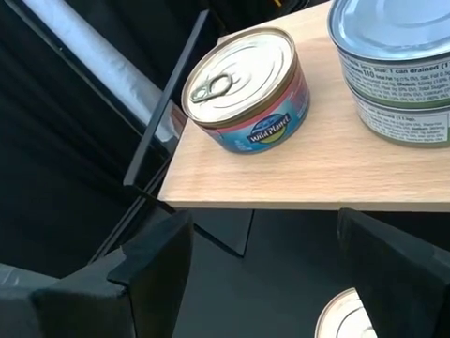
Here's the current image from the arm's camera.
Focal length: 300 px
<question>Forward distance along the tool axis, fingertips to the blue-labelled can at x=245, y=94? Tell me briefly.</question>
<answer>Roughly 9.7 centimetres ahead of the tips.</answer>
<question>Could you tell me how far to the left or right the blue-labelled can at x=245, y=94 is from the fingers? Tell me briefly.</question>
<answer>About 0.4 centimetres to the left, I think.</answer>
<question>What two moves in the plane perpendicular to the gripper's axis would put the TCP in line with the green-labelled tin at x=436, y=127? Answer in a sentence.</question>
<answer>Go 8.6 centimetres to the right and 2.7 centimetres up.</answer>
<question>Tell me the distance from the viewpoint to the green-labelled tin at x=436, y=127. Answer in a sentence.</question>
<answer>It's about 14.3 centimetres away.</answer>
